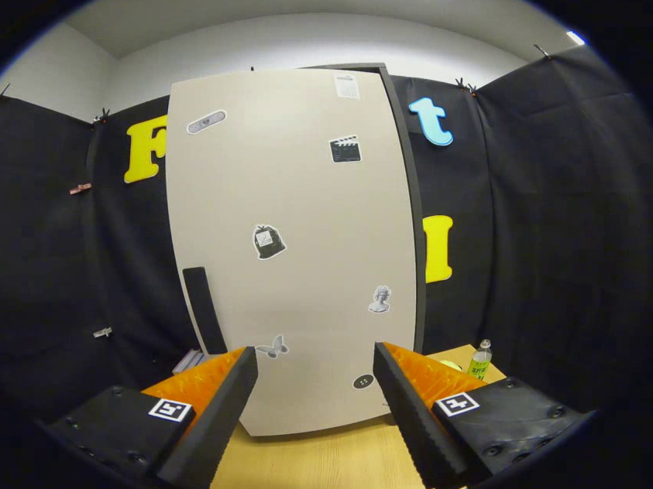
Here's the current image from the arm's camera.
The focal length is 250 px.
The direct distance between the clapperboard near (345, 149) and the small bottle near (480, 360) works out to 67.0 cm.
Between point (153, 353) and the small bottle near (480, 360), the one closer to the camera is the small bottle near (480, 360).
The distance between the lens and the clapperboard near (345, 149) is 33.3 cm.
